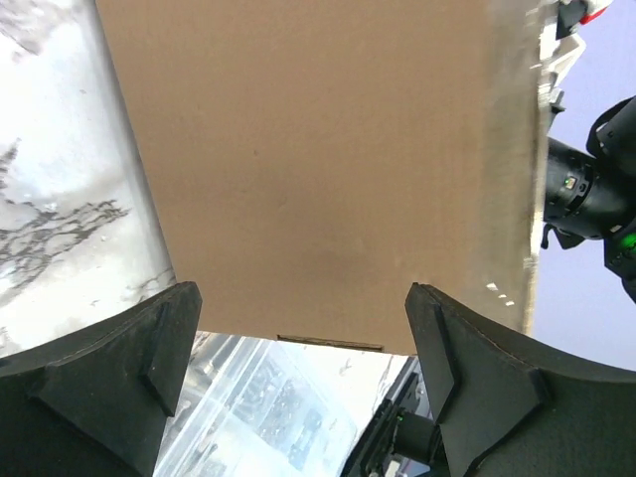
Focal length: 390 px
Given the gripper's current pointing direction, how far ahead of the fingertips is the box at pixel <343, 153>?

About 45 mm.

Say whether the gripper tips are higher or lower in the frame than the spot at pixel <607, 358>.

Higher.

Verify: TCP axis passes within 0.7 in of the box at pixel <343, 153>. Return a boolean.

False

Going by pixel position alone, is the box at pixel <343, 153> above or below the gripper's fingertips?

Above.

